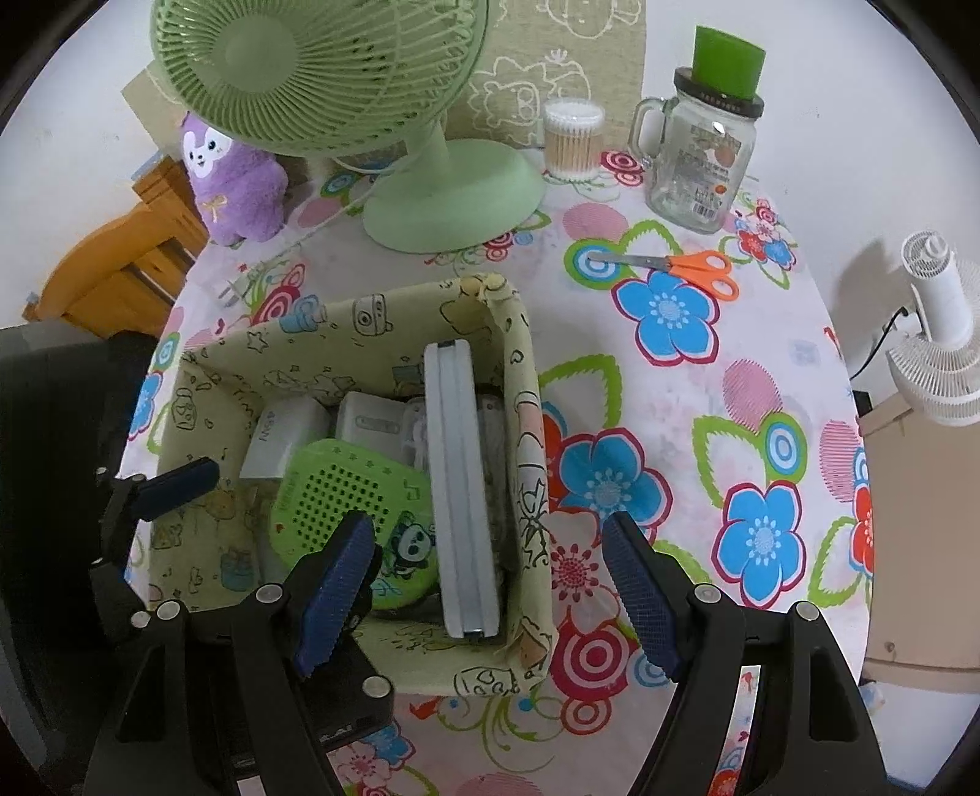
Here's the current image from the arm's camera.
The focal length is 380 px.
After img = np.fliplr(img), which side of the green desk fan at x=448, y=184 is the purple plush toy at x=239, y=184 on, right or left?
right
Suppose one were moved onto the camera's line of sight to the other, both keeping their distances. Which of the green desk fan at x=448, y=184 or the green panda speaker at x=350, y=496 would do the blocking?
the green panda speaker
